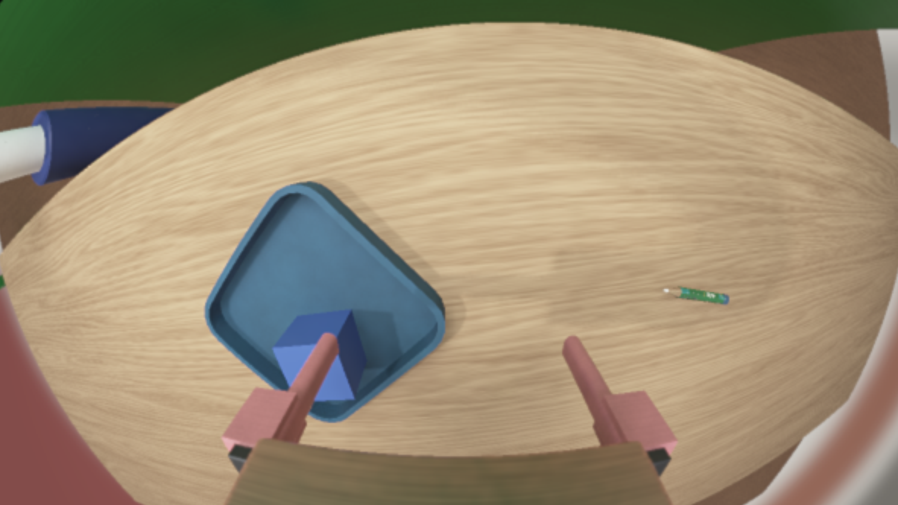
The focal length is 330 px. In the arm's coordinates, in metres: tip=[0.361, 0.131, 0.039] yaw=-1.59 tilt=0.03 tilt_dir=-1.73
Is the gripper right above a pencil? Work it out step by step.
Pencil: at (698, 295)
Spot straight below the gripper: (447, 281)
Gap right in the image ≈ 0.211 m
Gap up in the image ≈ -0.010 m
Image right, in the arm's axes = (cos(yaw), sin(yaw)) = (cos(-1.59), sin(-1.59)) = (-0.019, -1.000)
Image up, in the arm's axes = (-sin(yaw), cos(yaw)) = (1.000, -0.019)
Move = gap right × image right + gap up × image up = 0.211 × (-0.019, -1.000) + (-0.010) × (1.000, -0.019) = (-0.014, -0.211) m
Target = tip + move = (0.361, 0.131) + (-0.014, -0.211) = (0.347, -0.080) m
Distance to move = √((-0.014)² + (-0.211)²) = 0.211 m
Lined up (within 0.02 m)? 0.211 ≥ 0.02, so no
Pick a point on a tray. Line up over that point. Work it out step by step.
Tray: at (321, 282)
Spot straight below the gripper: (447, 281)
Gap right in the image ≈ -0.089 m
Gap up in the image ≈ 0.000 m
Image right, in the arm's axes = (cos(yaw), sin(yaw)) = (cos(-1.59), sin(-1.59)) = (-0.019, -1.000)
Image up, in the arm's axes = (-sin(yaw), cos(yaw)) = (1.000, -0.019)
Move = gap right × image right + gap up × image up = -0.089 × (-0.019, -1.000) + 0.000 × (1.000, -0.019) = (0.002, 0.089) m
Target = tip + move = (0.361, 0.131) + (0.002, 0.089) = (0.363, 0.220) m
Distance to move = √(0.002² + 0.089²) = 0.089 m
Lined up already (within 0.02 m)? 0.089 ≥ 0.02, so no
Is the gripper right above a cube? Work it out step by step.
Cube: at (304, 343)
Spot straight below the gripper: (447, 281)
Gap right in the image ≈ -0.090 m
Gap up in the image ≈ -0.023 m
Image right, in the arm's axes = (cos(yaw), sin(yaw)) = (cos(-1.59), sin(-1.59)) = (-0.019, -1.000)
Image up, in the arm's axes = (-sin(yaw), cos(yaw)) = (1.000, -0.019)
Move = gap right × image right + gap up × image up = -0.090 × (-0.019, -1.000) + (-0.023) × (1.000, -0.019) = (-0.021, 0.090) m
Target = tip + move = (0.361, 0.131) + (-0.021, 0.090) = (0.340, 0.221) m
Distance to move = √((-0.021)² + 0.090²) = 0.092 m
Lined up (within 0.02 m)? 0.092 ≥ 0.02, so no
